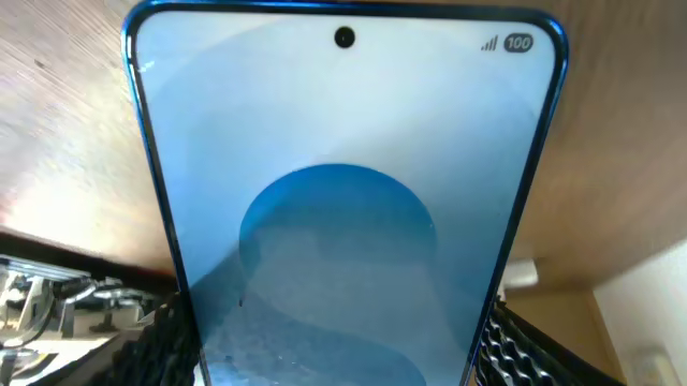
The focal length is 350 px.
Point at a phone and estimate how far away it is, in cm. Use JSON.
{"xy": [345, 118], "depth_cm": 6.6}
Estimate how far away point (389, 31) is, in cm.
5.9
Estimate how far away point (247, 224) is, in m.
0.077
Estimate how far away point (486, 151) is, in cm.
6.8
